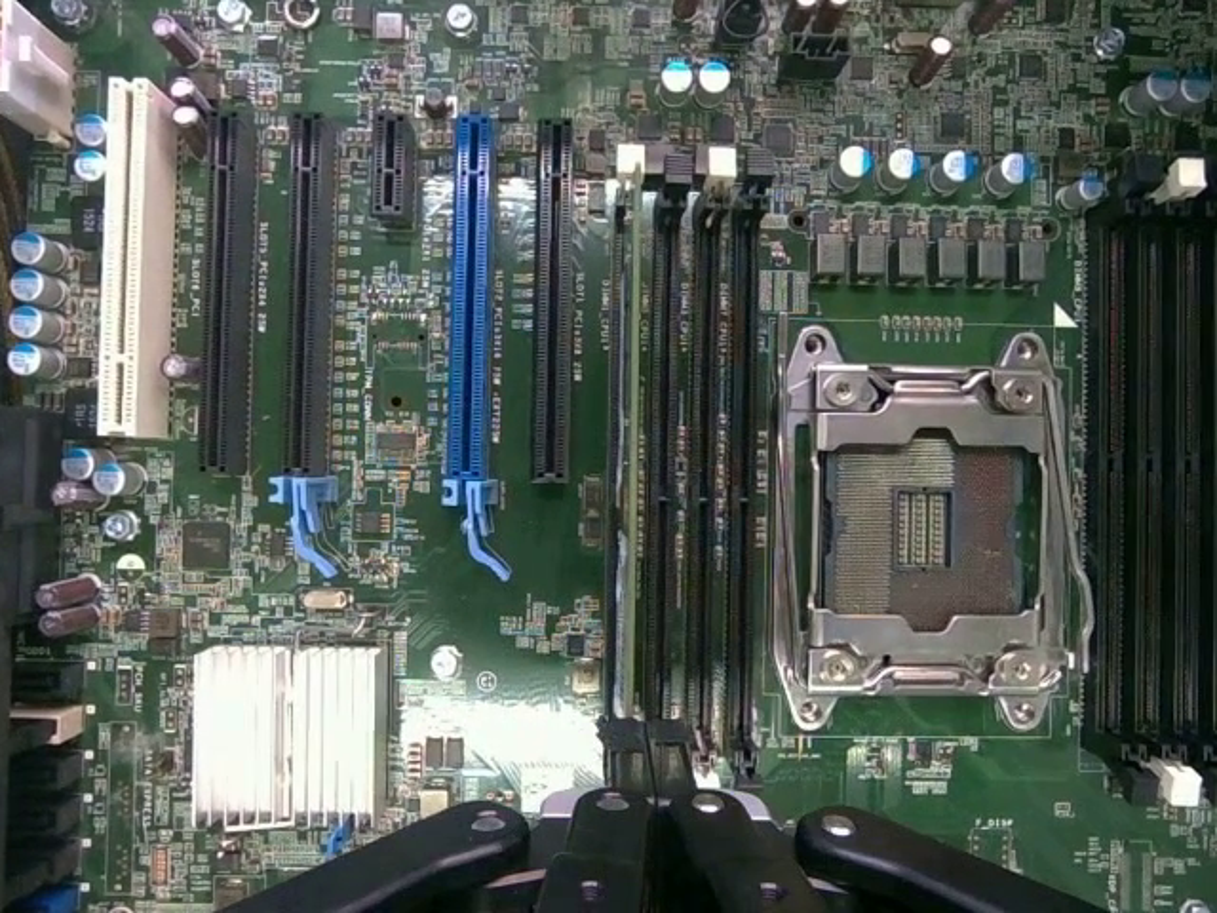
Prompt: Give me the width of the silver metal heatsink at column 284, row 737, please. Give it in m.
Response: 0.046

